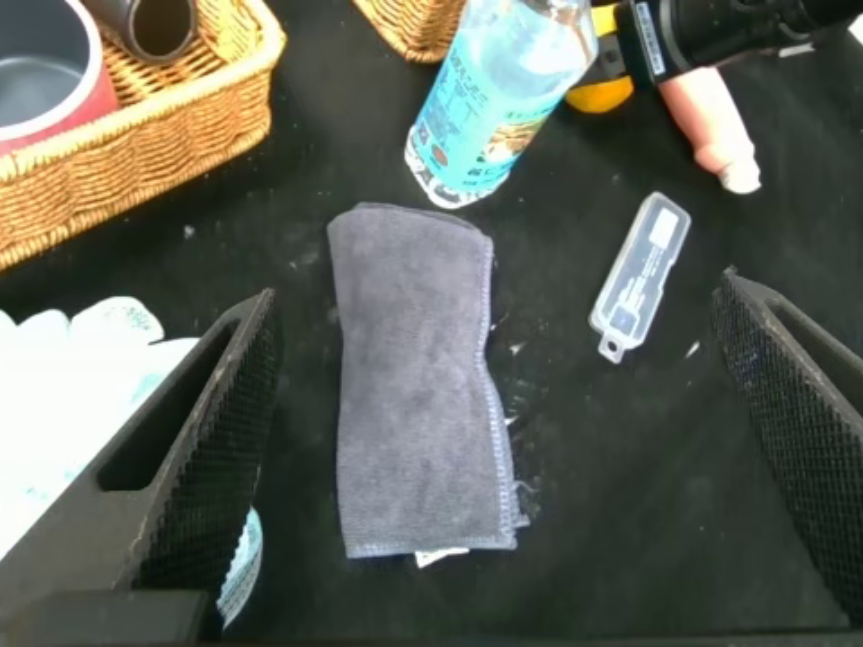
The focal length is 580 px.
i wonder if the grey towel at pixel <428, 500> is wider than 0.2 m no
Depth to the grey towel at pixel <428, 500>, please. Roughly 27.7 cm.
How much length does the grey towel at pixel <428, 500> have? Roughly 17.1 cm.
